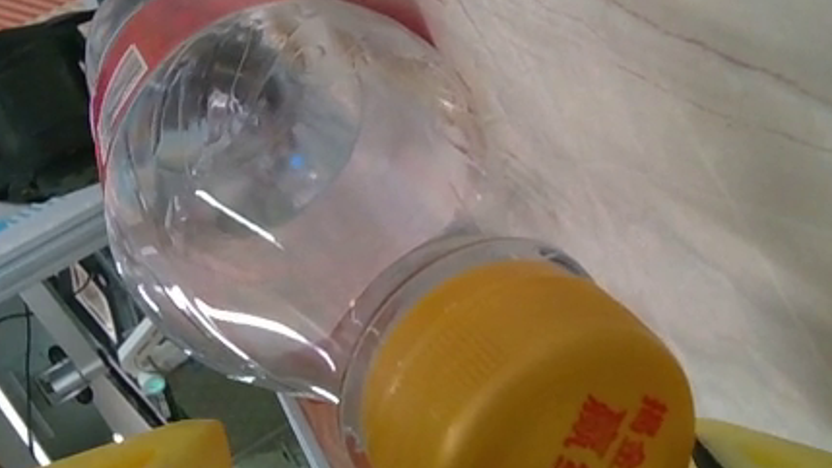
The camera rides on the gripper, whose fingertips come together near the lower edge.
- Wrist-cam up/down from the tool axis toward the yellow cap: up
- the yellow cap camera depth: 2.5 inches
